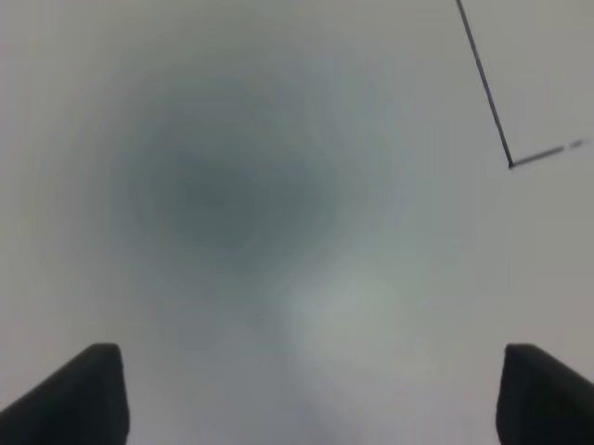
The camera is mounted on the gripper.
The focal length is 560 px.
The camera's distance to the spot at pixel (129, 243) comes out to 33 centimeters.
The spot at pixel (185, 311) appears at a camera distance of 34 centimeters.
The camera depth at the spot at pixel (289, 110) is 34 centimeters.
The distance of the spot at pixel (289, 110) from the spot at pixel (186, 281) is about 12 centimeters.
The camera sees the spot at pixel (340, 286) at a depth of 34 centimeters.
The picture puts the spot at pixel (186, 281) at a depth of 34 centimeters.
